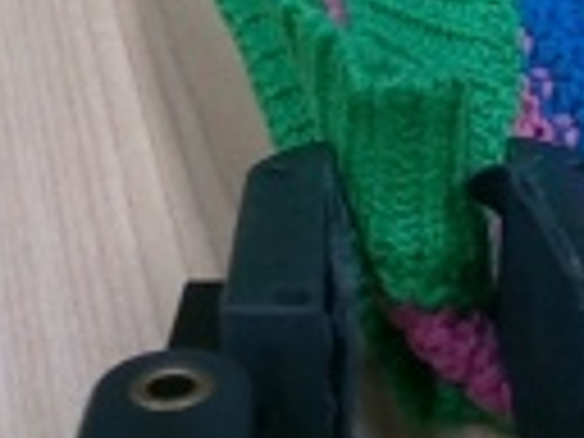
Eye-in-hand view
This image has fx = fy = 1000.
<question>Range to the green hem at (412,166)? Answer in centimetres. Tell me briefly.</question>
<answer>From the viewpoint of this photo, the green hem at (412,166) is 9.5 cm away.</answer>
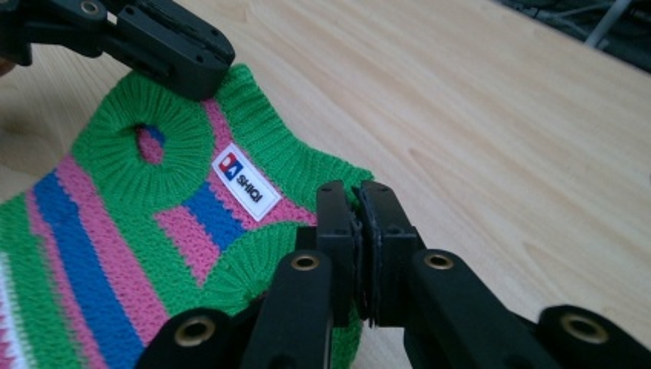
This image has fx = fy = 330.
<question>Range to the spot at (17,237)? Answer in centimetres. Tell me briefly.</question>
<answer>From the viewpoint of this photo, the spot at (17,237) is 13.6 cm away.</answer>
